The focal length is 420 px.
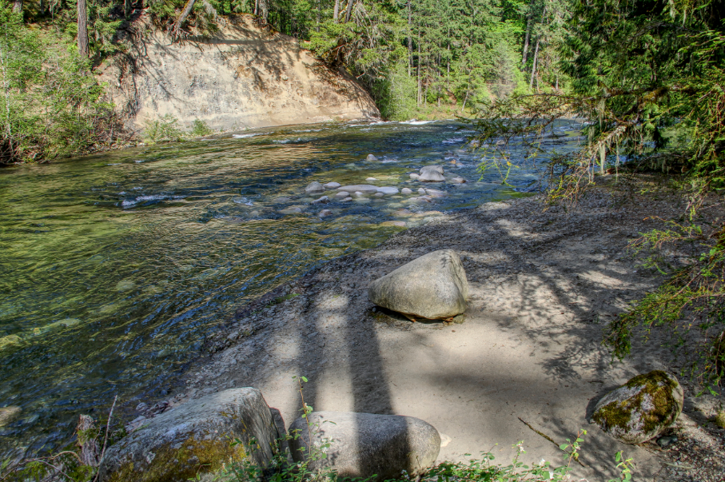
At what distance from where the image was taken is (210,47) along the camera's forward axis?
96.5 feet

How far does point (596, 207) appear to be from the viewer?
9.07 metres

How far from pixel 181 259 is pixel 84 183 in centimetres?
888

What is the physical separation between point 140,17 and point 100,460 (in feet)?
106

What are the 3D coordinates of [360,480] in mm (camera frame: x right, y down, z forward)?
(-14, 1497, 2604)

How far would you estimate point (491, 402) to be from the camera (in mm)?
3809

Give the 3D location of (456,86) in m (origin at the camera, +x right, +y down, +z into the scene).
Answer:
(10.69, -17.44, 47.07)

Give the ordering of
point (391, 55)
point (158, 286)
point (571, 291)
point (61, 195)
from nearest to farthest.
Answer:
point (571, 291) → point (158, 286) → point (61, 195) → point (391, 55)

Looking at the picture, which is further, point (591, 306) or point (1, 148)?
point (1, 148)

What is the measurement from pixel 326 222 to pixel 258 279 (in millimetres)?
3061

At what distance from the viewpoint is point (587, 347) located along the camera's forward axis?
14.3ft

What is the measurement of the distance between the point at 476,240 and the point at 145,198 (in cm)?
958

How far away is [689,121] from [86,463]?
5.92 metres

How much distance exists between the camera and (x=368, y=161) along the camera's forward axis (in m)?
16.6

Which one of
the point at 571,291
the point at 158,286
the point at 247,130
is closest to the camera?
the point at 571,291

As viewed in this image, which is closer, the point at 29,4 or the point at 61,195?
the point at 61,195

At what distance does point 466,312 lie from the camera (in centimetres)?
548

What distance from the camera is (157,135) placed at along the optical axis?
24377mm

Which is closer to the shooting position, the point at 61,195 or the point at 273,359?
the point at 273,359

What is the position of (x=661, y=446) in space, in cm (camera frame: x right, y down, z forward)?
(223, 153, 304)

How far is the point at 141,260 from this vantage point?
7.92 metres

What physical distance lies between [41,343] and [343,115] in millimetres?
29203

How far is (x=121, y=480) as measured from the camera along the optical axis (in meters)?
2.79
